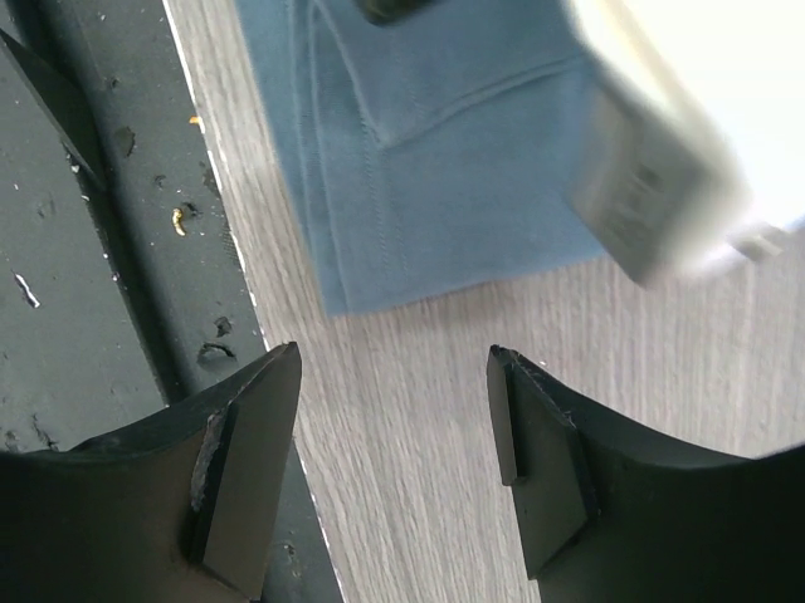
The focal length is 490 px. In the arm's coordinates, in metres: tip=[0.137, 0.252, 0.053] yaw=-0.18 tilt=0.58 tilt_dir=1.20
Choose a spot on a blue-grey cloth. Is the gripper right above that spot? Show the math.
Blue-grey cloth: pixel (429, 131)
Going straight down, the gripper lands at: (383, 314)
Gap right in the image ≈ 0.015 m
Gap up in the image ≈ 0.067 m
Image right, in the arm's axes = (cos(yaw), sin(yaw)) = (cos(-0.18), sin(-0.18)) = (0.984, -0.179)
Image up, in the arm's axes = (-sin(yaw), cos(yaw)) = (0.179, 0.984)
Move = gap right × image right + gap up × image up = 0.015 × (0.984, -0.179) + 0.067 × (0.179, 0.984) = (0.027, 0.063) m
Goal = tip + move = (0.137, 0.252) + (0.027, 0.063) = (0.164, 0.315) m
Distance to move = √(0.027² + 0.063²) = 0.069 m
Lined up (within 0.02 m)? 0.069 ≥ 0.02, so no
